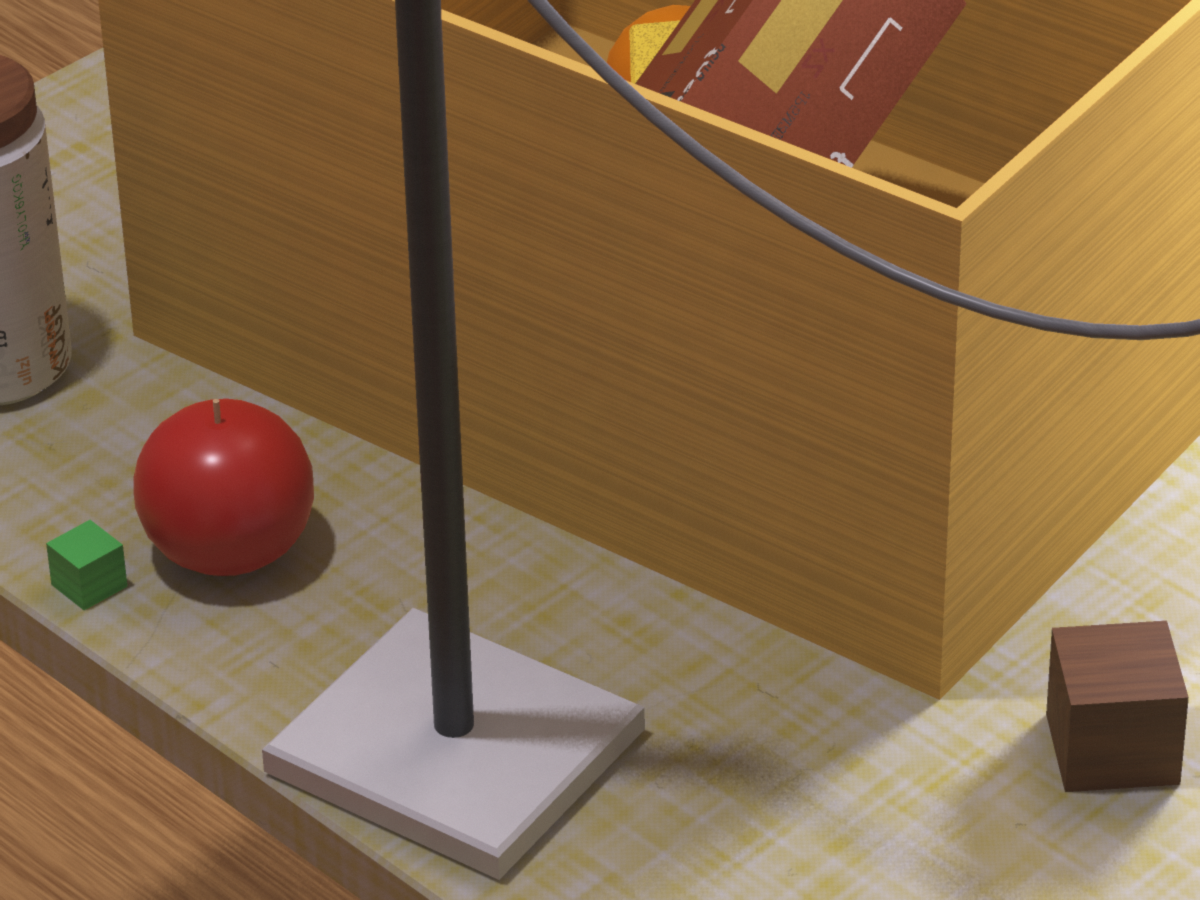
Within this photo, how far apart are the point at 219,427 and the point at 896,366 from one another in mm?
276

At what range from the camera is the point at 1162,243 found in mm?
1601

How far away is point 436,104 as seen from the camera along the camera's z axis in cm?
137.8

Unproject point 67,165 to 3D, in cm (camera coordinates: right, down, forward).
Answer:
(-23.6, -12.6, 187.0)

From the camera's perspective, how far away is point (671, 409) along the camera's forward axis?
1589 mm

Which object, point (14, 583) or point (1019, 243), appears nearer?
point (1019, 243)

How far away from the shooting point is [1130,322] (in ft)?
5.260

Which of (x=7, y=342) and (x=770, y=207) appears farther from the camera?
(x=7, y=342)

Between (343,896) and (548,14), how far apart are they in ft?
3.652

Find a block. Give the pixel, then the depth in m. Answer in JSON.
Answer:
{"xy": [1116, 706], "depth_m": 1.518}

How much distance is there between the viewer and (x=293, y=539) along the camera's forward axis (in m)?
1.630

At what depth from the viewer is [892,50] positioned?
167.8cm

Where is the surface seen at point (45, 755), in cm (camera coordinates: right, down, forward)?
(-32.3, 17.8, 245.8)

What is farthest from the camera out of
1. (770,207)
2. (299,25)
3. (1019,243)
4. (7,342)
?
(7,342)

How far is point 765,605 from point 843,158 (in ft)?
0.615

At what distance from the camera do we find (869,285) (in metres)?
1.490

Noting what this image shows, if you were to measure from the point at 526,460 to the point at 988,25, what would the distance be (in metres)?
0.301

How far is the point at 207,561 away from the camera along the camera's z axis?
5.310ft
